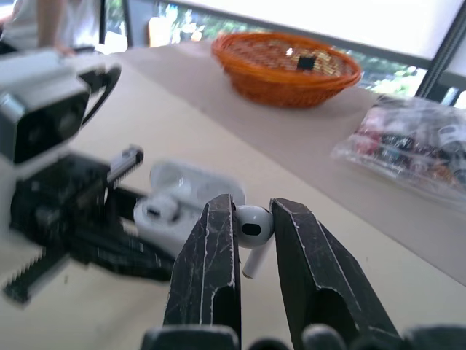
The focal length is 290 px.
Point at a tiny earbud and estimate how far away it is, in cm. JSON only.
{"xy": [162, 208], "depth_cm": 14.6}
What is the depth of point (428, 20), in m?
0.650
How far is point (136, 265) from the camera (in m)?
0.141
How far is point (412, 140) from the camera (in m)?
0.372
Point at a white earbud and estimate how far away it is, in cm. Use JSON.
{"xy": [255, 219], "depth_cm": 9.3}
